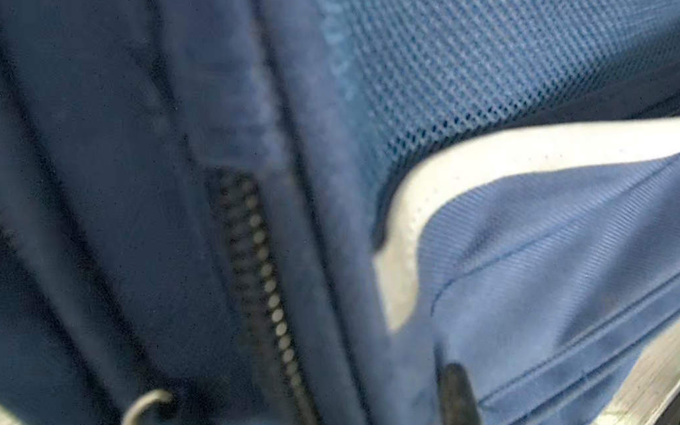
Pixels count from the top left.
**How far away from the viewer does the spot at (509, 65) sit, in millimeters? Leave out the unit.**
68

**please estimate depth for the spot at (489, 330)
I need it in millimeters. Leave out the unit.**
102

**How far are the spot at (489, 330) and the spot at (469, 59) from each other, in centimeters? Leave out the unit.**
6.2

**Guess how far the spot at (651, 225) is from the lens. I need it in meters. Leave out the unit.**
0.114

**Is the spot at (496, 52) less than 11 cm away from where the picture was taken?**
Yep

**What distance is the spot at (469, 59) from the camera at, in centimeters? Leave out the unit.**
6.4

